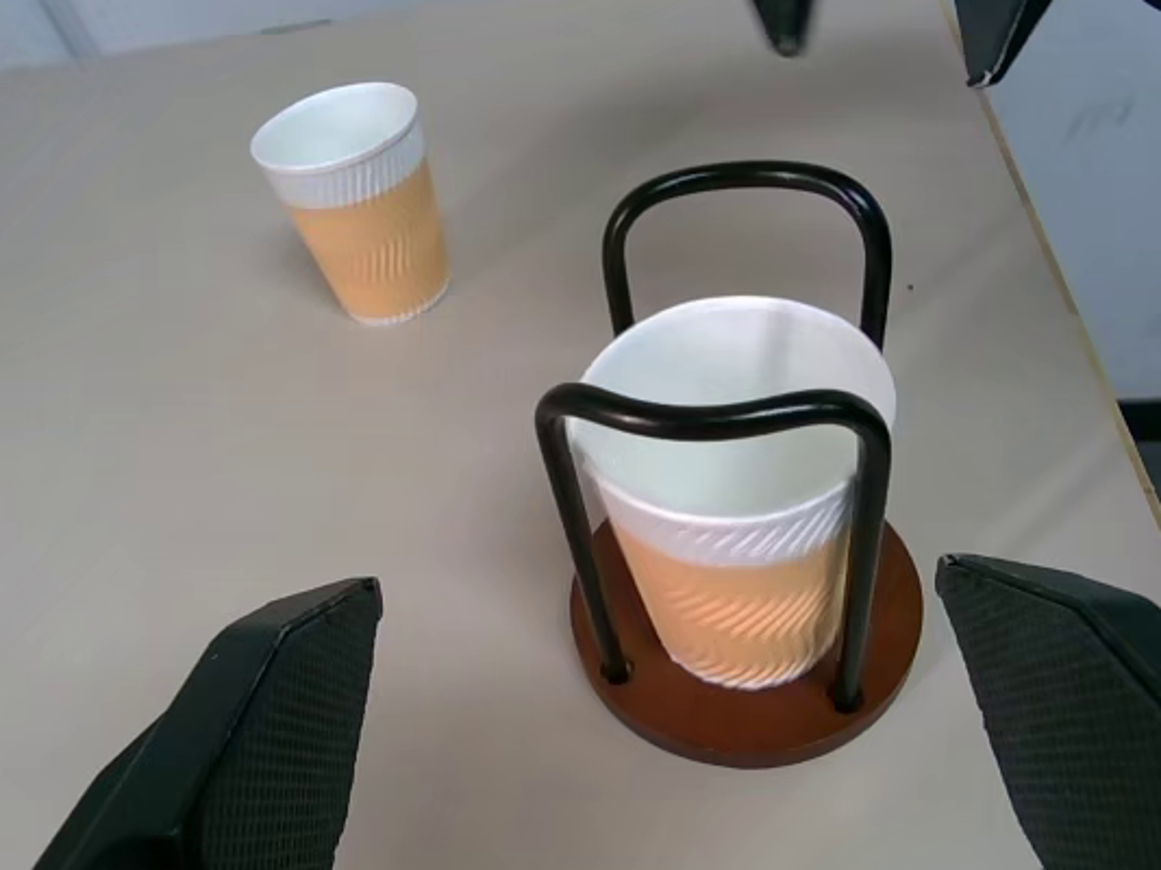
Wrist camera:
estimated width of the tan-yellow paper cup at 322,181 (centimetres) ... 6.0
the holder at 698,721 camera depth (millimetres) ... 237
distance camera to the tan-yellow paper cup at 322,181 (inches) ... 13.1
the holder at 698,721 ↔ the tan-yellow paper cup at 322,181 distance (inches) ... 9.6
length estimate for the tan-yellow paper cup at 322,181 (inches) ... 3.9
